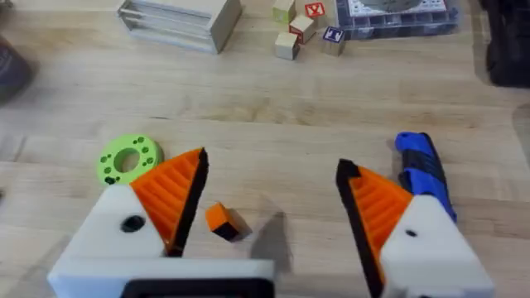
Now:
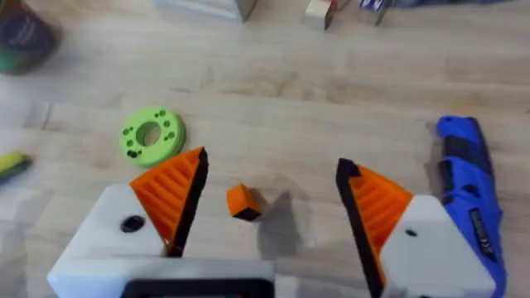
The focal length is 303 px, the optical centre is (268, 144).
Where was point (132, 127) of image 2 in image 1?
[110, 155]
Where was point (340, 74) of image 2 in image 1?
[308, 99]
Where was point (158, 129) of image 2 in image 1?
[136, 155]
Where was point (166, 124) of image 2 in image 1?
[144, 150]
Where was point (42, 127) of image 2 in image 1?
[14, 160]
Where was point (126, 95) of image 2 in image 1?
[103, 124]
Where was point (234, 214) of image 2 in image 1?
[214, 230]
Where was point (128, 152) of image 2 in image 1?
[106, 179]
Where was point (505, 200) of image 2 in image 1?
[457, 205]
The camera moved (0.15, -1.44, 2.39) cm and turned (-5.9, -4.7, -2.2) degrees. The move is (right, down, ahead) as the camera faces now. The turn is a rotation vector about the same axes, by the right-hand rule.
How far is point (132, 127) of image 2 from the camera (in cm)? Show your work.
Match in image 1: (110, 155)
Lens distortion: small
Corrected for the turn = (110, 155) rotated by (5.9, 4.7, 2.2) degrees = (140, 119)
Parallax in x = 140 - 132 = 8 px, too small to triangulate
Estimated depth: about 42.5 cm
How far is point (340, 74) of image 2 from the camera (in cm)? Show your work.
Match in image 1: (308, 99)
Lens distortion: small
Corrected for the turn = (308, 99) rotated by (5.9, 4.7, 2.2) degrees = (337, 68)
Parallax in y = 68 - 74 = -6 px, too small to triangulate
Estimated depth: about 42.2 cm
